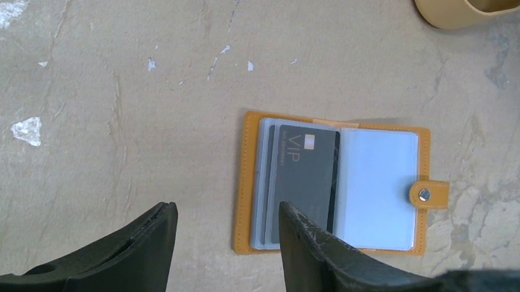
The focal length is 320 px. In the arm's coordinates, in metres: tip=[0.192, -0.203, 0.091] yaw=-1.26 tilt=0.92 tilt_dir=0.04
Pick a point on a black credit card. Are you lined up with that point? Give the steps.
Black credit card: at (307, 159)
Going straight down, the gripper lands at: (192, 196)
Gap right in the image ≈ 0.081 m
Gap up in the image ≈ 0.027 m
Image right, in the arm's axes = (cos(yaw), sin(yaw)) = (cos(-1.26), sin(-1.26)) = (0.306, -0.952)
Image up, in the arm's axes = (-sin(yaw), cos(yaw)) = (0.952, 0.306)
Move = gap right · image right + gap up · image up = 0.081 · (0.306, -0.952) + 0.027 · (0.952, 0.306) = (0.050, -0.069) m
Target = tip + move = (0.192, -0.203) + (0.050, -0.069) = (0.242, -0.272) m
Distance to move = √(0.050² + (-0.069)²) = 0.085 m
Lined up (within 0.02 m)? 0.085 ≥ 0.02, so no
